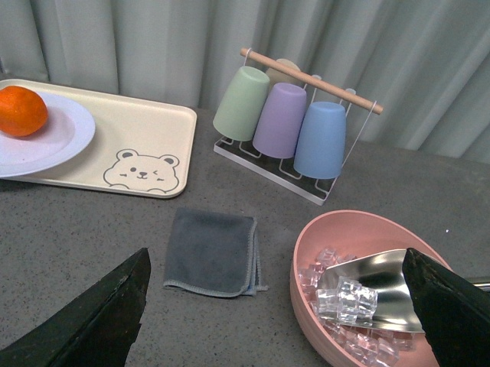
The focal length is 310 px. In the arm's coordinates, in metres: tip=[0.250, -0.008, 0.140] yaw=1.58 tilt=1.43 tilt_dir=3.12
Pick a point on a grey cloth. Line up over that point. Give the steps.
Grey cloth: pixel (211, 259)
Spot straight below the gripper: below the picture
Offset right in the picture: about 0.000 m
Offset up in the picture: about 0.192 m
Picture right, in the arm's axes = (cos(yaw), sin(yaw)) = (cos(1.58), sin(1.58)) = (-0.009, 1.000)
Picture up, in the arm's axes = (-sin(yaw), cos(yaw)) = (-1.000, -0.009)
Move = offset right * picture right + offset up * picture up = 0.000 * (-0.009, 1.000) + 0.192 * (-1.000, -0.009) = (-0.192, -0.002) m
Target = tip + move = (0.250, -0.008) + (-0.192, -0.002) = (0.058, -0.010) m
Distance to move = sqrt((-0.192)^2 + (-0.002)^2) = 0.192 m
Lined up to begin with (within 0.02 m)? 0.192 >= 0.02, so no
